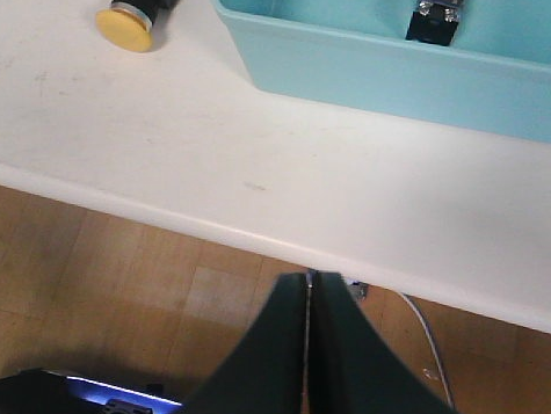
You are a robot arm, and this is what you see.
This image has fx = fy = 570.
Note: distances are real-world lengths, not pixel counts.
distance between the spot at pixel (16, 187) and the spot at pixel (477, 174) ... 30.4 cm.
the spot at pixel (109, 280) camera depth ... 114.7 cm.
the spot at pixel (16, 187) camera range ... 39.4 cm.
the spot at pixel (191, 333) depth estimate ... 113.4 cm.
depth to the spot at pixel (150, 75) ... 39.8 cm.
